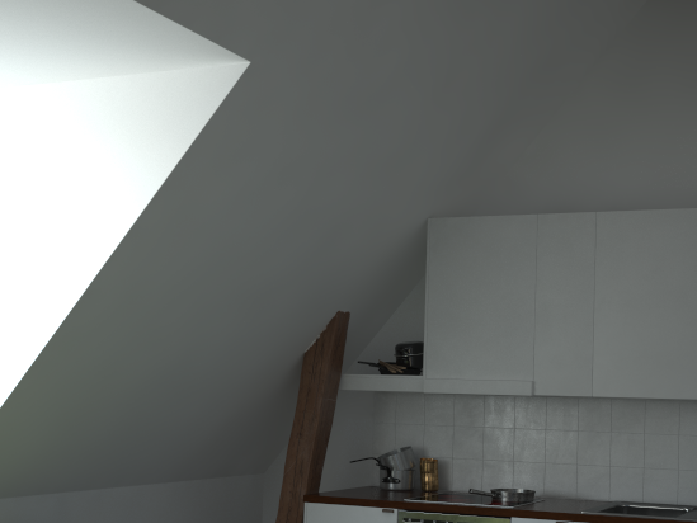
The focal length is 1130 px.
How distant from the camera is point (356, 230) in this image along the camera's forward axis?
543cm

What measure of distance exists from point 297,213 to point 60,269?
1.08 meters

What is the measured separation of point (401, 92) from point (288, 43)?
87cm

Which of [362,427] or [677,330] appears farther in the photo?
[362,427]

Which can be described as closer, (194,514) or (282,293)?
(282,293)

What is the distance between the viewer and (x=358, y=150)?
4.95 m

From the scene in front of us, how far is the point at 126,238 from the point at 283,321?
57.3 inches

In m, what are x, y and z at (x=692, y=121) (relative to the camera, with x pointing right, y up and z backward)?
(1.77, 0.73, -5.76)

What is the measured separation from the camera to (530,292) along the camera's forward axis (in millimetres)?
5570

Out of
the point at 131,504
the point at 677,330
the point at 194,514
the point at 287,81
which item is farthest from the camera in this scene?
the point at 194,514

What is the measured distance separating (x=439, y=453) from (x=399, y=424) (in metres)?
0.30

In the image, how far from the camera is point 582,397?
5840 millimetres

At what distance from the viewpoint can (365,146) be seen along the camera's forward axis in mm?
4963

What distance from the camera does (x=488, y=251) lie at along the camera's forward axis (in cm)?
570

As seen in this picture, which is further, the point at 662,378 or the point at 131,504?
the point at 131,504

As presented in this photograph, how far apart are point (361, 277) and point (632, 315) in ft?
4.59

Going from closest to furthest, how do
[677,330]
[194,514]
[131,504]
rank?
[677,330]
[131,504]
[194,514]

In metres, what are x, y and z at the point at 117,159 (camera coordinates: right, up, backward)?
(-0.85, 0.37, -4.27)

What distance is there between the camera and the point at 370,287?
19.6 ft

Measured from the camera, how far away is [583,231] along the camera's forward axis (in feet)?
18.0

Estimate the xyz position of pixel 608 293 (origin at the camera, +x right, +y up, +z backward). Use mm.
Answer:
(1261, -154, -5383)

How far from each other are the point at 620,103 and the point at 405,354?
1.76 m

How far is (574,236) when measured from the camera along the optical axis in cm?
550
